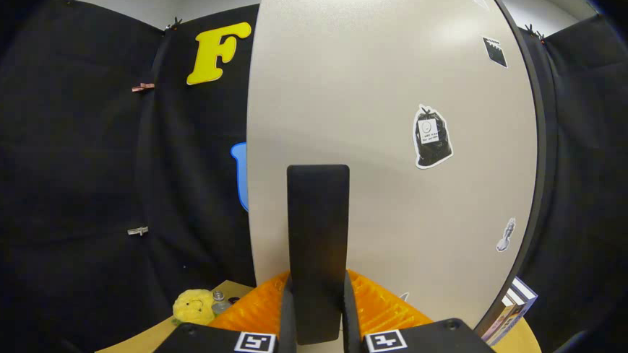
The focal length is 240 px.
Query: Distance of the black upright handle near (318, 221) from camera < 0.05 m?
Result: No
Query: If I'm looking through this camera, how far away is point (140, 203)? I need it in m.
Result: 0.806 m
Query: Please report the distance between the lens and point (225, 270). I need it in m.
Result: 0.876 m
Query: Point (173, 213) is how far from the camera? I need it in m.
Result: 0.846 m
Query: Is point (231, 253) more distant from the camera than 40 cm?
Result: Yes
